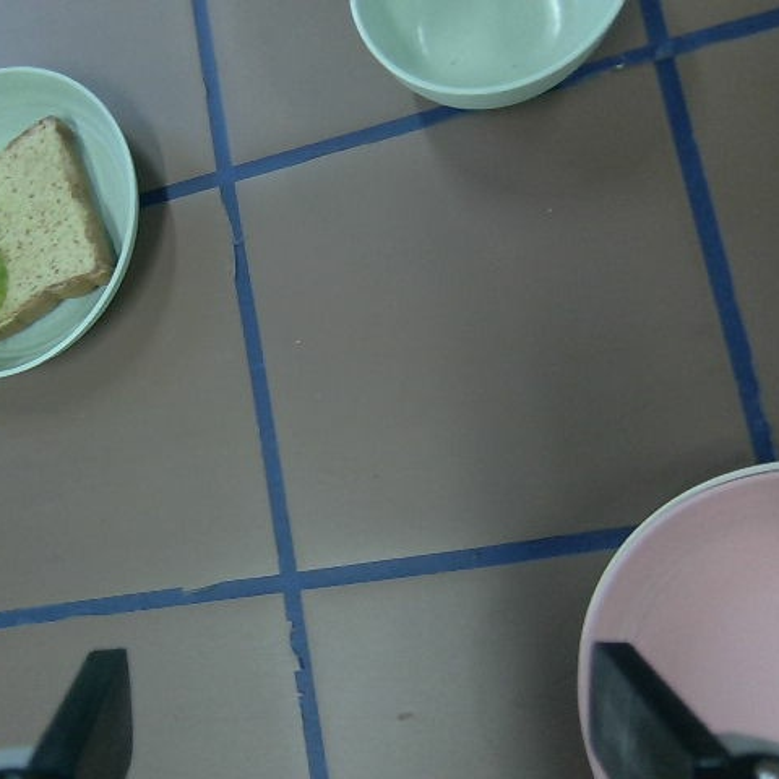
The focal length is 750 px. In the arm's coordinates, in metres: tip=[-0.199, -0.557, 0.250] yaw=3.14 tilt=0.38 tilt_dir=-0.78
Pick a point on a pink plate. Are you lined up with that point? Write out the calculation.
Pink plate: pixel (705, 588)
Spot straight below the gripper: (456, 569)
Offset right in the picture ≈ 0.112 m
Offset up in the picture ≈ -0.008 m
Picture right, in the arm's axes = (cos(yaw), sin(yaw)) = (cos(3.14), sin(3.14)) = (-1.000, 0.002)
Picture up, in the arm's axes = (-sin(yaw), cos(yaw)) = (-0.002, -1.000)
Move = offset right · picture right + offset up · picture up = 0.112 · (-1.000, 0.002) + (-0.008) · (-0.002, -1.000) = (-0.112, 0.008) m
Target = tip + move = (-0.199, -0.557) + (-0.112, 0.008) = (-0.311, -0.549) m
Distance to move = √((-0.112)² + 0.008²) = 0.112 m
Lined up (within 0.02 m)? 0.112 ≥ 0.02, so no
